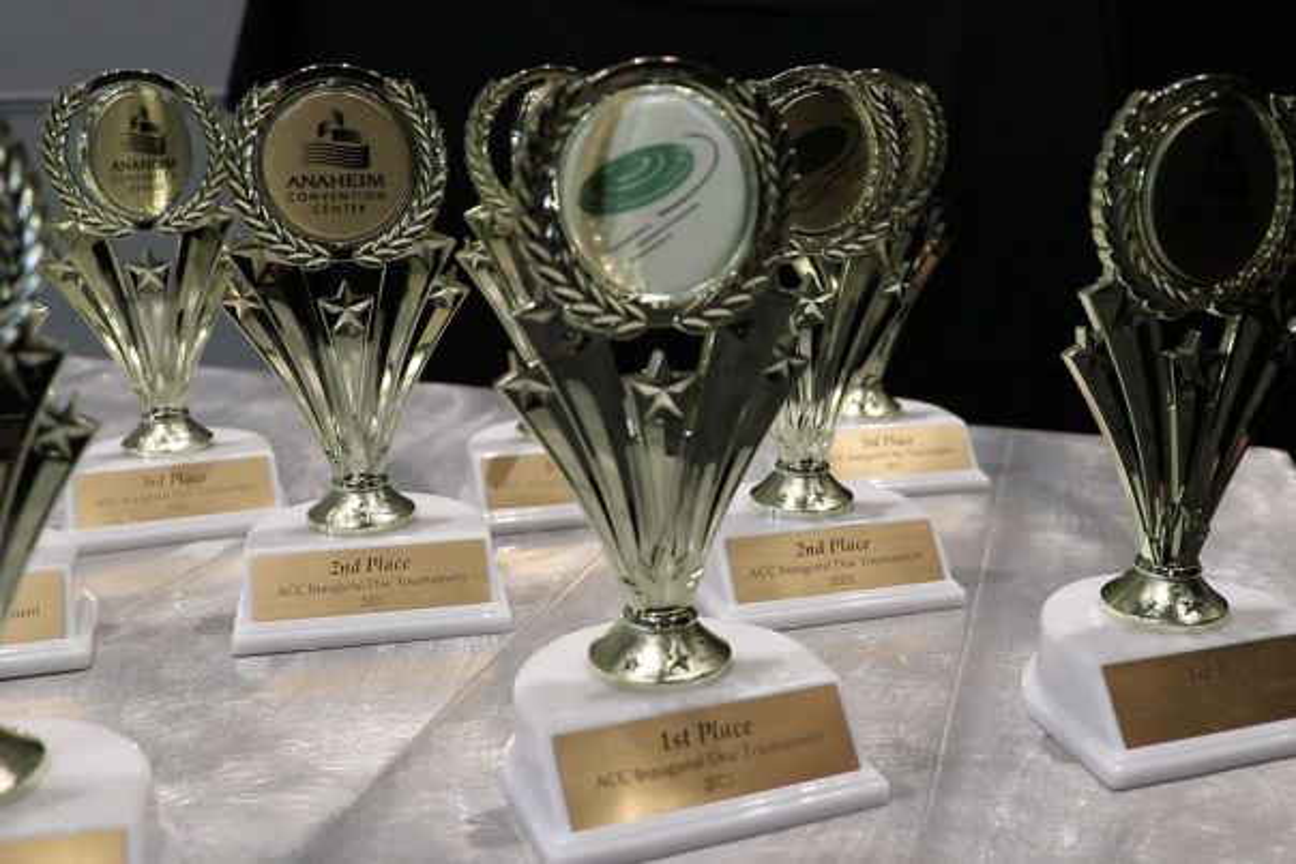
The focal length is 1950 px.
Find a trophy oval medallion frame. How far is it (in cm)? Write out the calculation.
Pixel: (651, 191)
Edges: (533, 264), (777, 121)
Size in pixels = √((777 - 533)² + (264 - 121)²) = 283 px
Real size ≈ 6.6 cm
Depth = focal length × real size / size in pixels = 1950 × 6.6 / 283 = 45.5 cm
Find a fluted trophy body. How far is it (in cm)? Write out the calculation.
Pixel: (636, 271)
Edges: (649, 61), (657, 687)
Size in pixels = √((657 - 649)² + (687 - 61)²) = 626 px
Real size ≈ 14.9 cm
Depth = focal length × real size / size in pixels = 1950 × 14.9 / 626 = 46.4 cm
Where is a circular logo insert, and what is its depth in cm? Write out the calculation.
Pixel: (657, 191)
Edges: (634, 88), (679, 294)
Size in pixels = √((679 - 634)² + (294 - 88)²) = 211 px
Real size ≈ 4.9 cm
Depth = focal length × real size / size in pixels = 1950 × 4.9 / 211 = 45.3 cm
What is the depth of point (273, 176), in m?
0.574
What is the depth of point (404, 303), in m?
0.616
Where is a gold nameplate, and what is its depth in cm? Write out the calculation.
Pixel: (702, 755)
Edges: (563, 783), (848, 730)
Size in pixels = √((848 - 563)² + (783 - 730)²) = 290 px
Real size ≈ 7.1 cm
Depth = focal length × real size / size in pixels = 1950 × 7.1 / 290 = 47.7 cm
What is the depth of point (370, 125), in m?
0.579
